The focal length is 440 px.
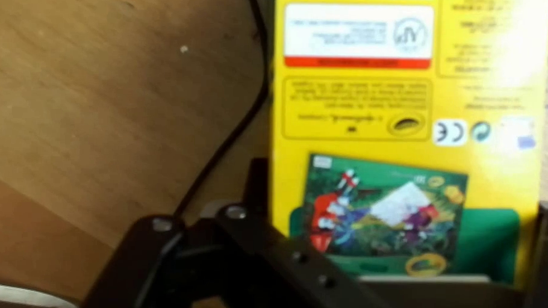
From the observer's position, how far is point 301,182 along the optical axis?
0.403 ft

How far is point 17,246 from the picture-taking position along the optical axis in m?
0.19

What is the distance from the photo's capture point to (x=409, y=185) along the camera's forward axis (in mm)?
123

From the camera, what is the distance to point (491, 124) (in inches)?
4.70

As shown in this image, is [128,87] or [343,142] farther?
[128,87]

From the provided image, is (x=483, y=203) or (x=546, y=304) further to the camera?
(x=483, y=203)

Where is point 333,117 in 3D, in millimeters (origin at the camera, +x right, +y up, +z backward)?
(16, 10, -120)

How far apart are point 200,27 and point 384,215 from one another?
0.342 ft

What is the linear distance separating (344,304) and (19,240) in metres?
0.16

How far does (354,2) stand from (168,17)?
0.292ft

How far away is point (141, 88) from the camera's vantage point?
180 millimetres

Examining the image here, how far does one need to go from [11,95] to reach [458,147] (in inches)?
6.75

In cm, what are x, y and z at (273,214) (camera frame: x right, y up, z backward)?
(0.0, -1.7, -12.5)

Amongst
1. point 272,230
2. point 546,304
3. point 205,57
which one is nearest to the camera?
point 546,304

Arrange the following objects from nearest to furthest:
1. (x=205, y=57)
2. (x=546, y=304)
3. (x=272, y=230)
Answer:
(x=546, y=304) → (x=272, y=230) → (x=205, y=57)

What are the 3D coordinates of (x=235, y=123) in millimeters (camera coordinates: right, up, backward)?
(-16, 13, -180)

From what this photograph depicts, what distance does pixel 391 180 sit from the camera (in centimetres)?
12.2

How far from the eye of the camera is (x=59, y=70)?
0.592 feet

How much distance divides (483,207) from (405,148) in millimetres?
28

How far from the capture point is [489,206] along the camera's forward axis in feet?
0.40

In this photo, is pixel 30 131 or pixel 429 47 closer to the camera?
pixel 429 47

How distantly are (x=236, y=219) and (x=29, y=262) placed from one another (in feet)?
0.40

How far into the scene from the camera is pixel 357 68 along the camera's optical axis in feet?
0.39
